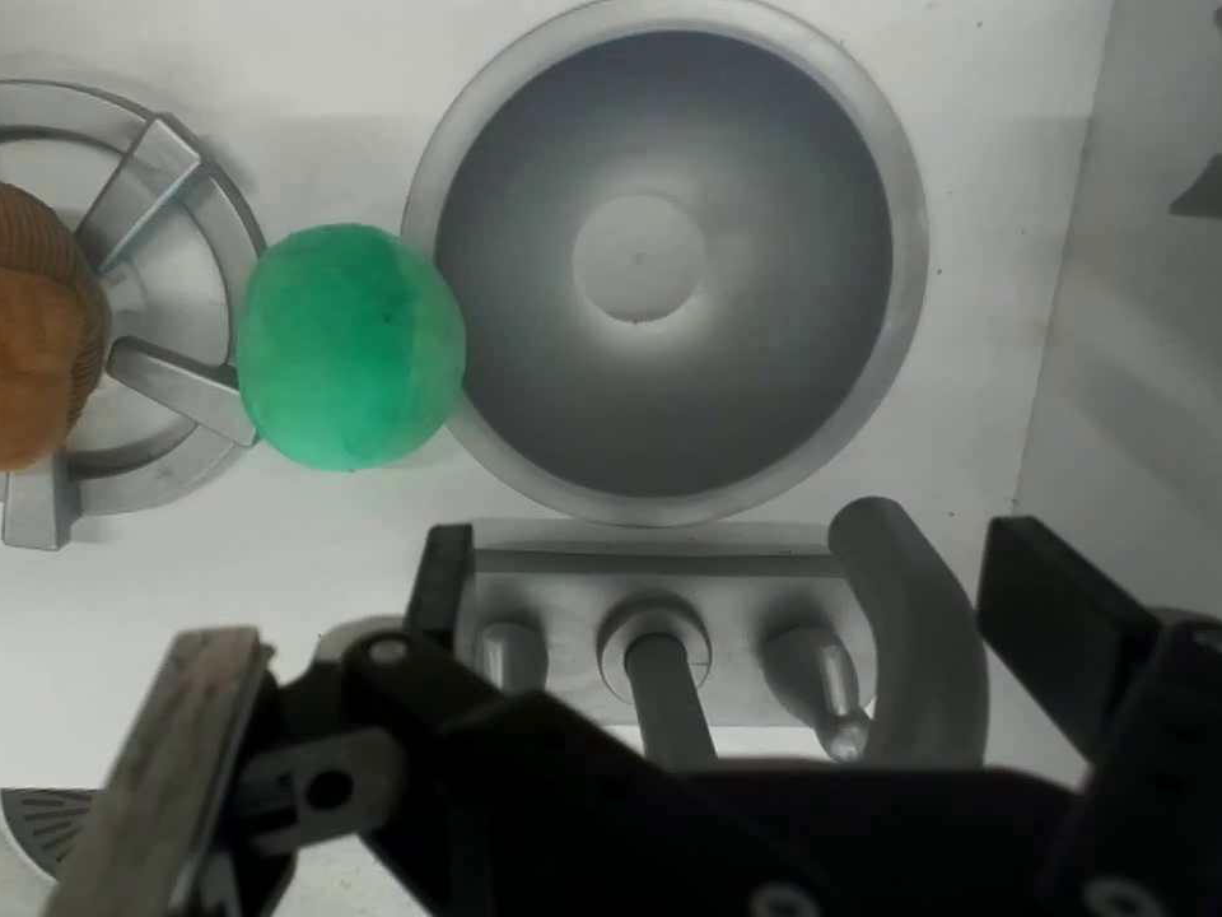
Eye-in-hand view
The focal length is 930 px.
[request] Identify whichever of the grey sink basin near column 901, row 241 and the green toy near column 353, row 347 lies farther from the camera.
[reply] The grey sink basin
